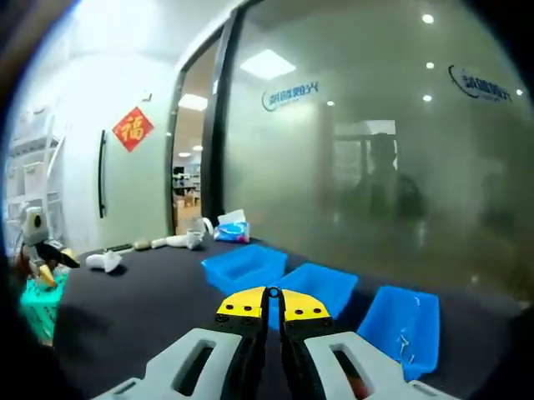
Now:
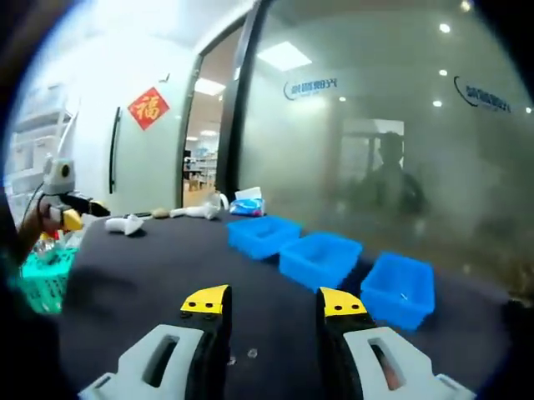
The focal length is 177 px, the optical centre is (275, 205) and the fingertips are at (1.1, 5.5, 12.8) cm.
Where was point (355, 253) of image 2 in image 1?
[349, 286]
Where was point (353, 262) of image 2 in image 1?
[348, 294]
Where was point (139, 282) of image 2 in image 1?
[119, 324]
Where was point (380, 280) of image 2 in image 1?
[379, 319]
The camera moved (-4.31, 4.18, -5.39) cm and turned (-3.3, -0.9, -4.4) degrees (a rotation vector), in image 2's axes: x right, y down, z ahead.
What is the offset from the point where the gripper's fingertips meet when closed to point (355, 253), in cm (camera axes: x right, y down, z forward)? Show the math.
Same point in image 1: (349, 286)
Lens distortion: too large to triangulate
Depth ≈ 32.6 cm
Right of the camera ≈ 16.2 cm
Down from the camera ≈ 9.9 cm
From the fingertips = (right, down, depth) - fingertips = (16.2, 9.9, 32.6) - (1.1, 5.5, 12.8) = (15.1, 4.4, 19.8) cm
Is that point where the fingertips would close? no
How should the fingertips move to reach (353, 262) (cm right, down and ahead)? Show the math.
Same point in image 1: (348, 294)
Lens distortion: too large to triangulate
Depth ≈ 30.7 cm
Right of the camera ≈ 15.0 cm
Down from the camera ≈ 11.0 cm
From the fingertips = (right, down, depth) - fingertips = (15.0, 11.0, 30.7) - (1.1, 5.5, 12.8) = (13.9, 5.5, 17.9) cm
Is that point where the fingertips would close? no
